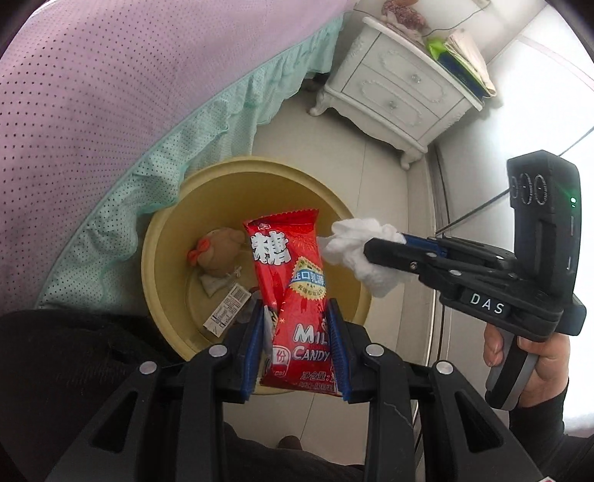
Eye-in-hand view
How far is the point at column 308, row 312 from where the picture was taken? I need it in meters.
0.101 m
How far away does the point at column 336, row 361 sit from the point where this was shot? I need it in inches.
3.3 in
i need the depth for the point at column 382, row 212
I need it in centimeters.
76.6 cm
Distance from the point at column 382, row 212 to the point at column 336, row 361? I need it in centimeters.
75.0 cm
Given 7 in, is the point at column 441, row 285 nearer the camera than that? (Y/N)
Y
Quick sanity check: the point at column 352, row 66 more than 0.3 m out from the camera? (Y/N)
Y
